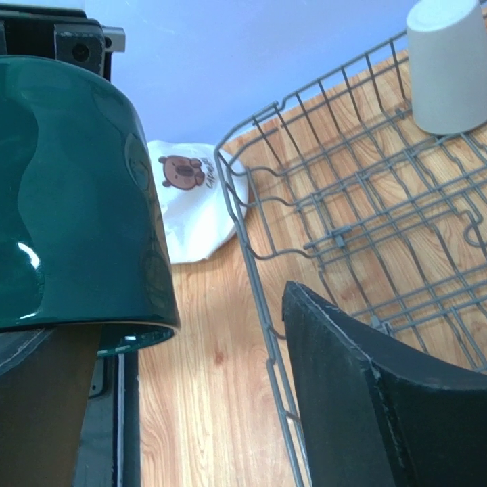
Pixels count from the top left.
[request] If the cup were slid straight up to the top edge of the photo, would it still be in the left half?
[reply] no
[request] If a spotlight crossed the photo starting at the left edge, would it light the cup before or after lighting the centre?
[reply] after
